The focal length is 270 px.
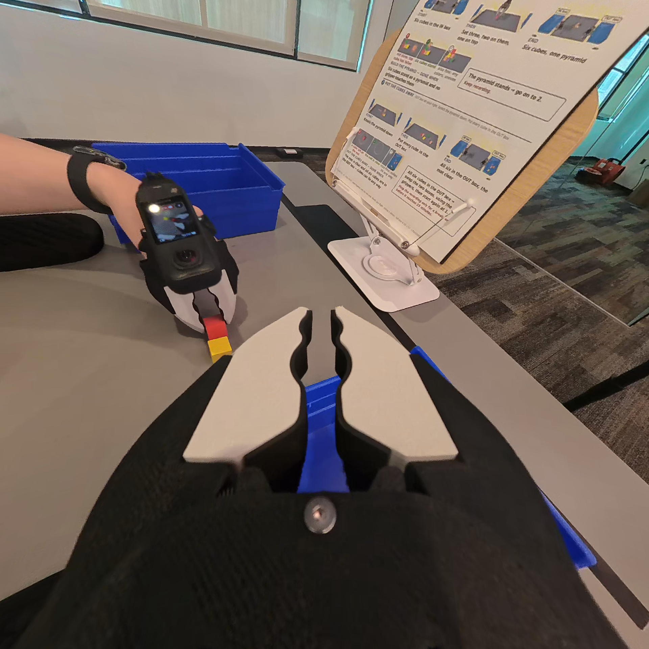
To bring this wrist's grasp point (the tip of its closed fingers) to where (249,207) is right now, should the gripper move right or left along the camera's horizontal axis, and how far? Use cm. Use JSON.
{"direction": "left", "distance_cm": 14.3}

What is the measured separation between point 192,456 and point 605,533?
0.49 m

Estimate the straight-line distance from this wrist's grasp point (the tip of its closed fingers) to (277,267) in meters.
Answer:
0.40

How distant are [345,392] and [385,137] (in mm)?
470

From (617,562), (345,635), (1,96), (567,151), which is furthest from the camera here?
(1,96)

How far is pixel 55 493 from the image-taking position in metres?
0.25

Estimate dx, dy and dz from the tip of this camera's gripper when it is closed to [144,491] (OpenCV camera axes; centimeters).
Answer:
(-3.7, 4.2, -8.8)

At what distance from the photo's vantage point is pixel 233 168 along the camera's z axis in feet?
2.10

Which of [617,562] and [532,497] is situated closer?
[532,497]

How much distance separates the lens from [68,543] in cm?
23.1

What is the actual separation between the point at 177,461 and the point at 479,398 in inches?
17.43

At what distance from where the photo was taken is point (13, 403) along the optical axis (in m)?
0.29

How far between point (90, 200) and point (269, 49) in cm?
309.7

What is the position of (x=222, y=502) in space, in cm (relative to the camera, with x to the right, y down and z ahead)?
(-2.0, 3.4, 5.2)

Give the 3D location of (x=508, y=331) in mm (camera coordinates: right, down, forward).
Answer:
(1126, 45, 1669)

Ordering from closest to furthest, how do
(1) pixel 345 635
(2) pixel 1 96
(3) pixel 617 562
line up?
1. (1) pixel 345 635
2. (3) pixel 617 562
3. (2) pixel 1 96

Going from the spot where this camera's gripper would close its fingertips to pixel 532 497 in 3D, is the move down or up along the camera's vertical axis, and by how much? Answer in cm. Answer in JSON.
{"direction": "down", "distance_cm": 4.2}

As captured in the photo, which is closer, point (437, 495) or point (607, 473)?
point (437, 495)

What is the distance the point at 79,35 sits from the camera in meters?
1.81

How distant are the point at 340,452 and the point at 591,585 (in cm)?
41.1

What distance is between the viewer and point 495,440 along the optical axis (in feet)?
0.22

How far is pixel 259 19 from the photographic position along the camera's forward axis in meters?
2.24

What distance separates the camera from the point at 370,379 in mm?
85

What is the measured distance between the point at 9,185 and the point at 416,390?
0.44 meters

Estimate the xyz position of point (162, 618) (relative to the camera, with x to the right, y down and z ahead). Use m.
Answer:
(-0.023, 0.042, 0.039)

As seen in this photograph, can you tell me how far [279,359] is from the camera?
0.309 ft
